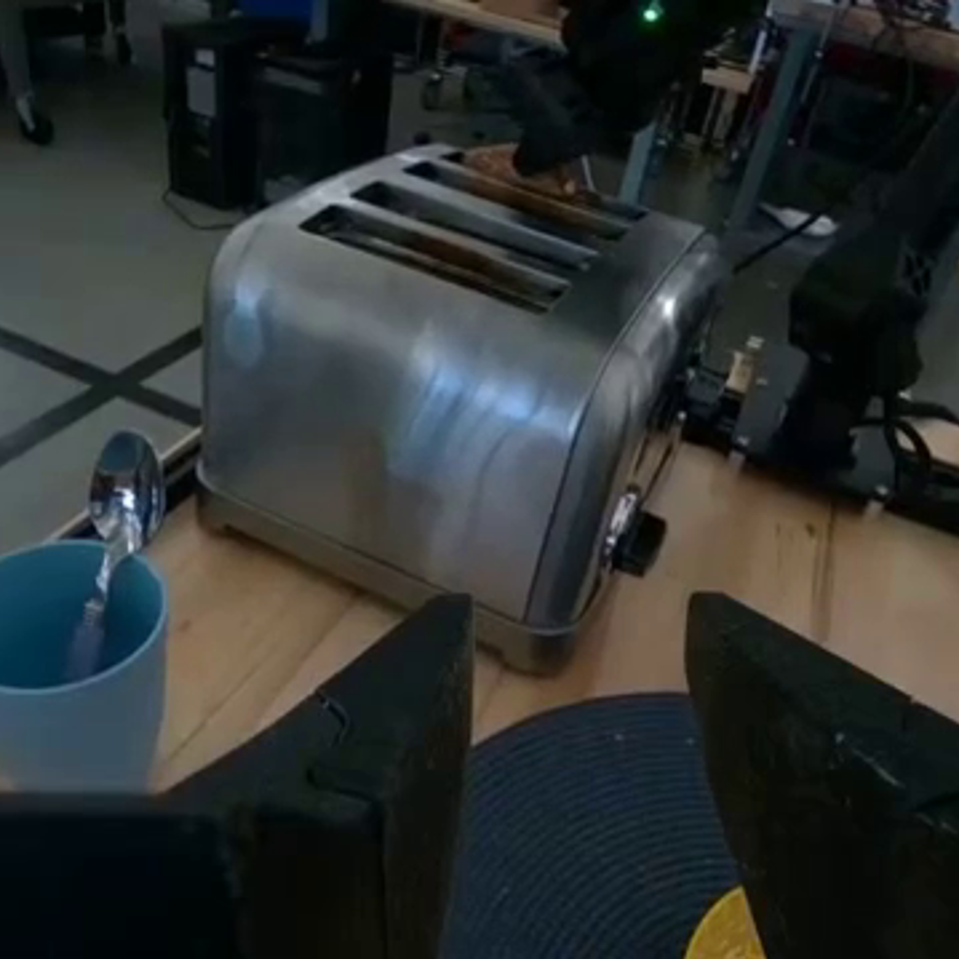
Up or down in the image to point at the blue cup located at (68, 730)? -> down
L/R offset to the blue cup located at (68, 730) from the tips? Measure in centimetres. Count right as positive. -> -17.3
how far till the fingertips are even with the blue cup located at (68, 730)
Measure in centimetres. -> 16.6
